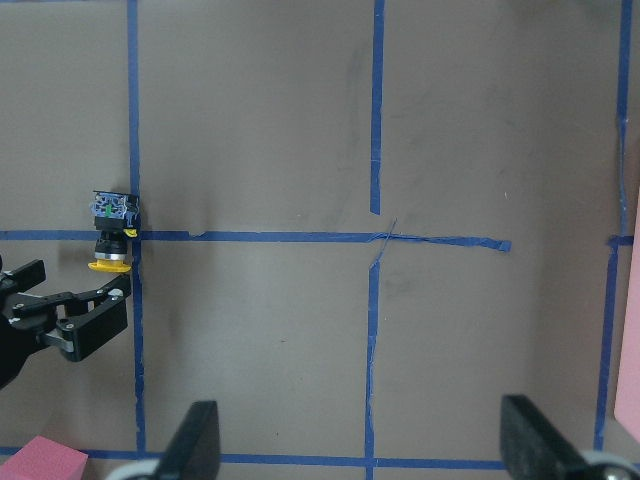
distance camera pixel x=286, y=321
Measure in m. 0.477
Is pixel x=495, y=406 less than 0.36 m from the camera? Nope.
does pixel x=514, y=174 sit further than 0.3 m away from the lens Yep.
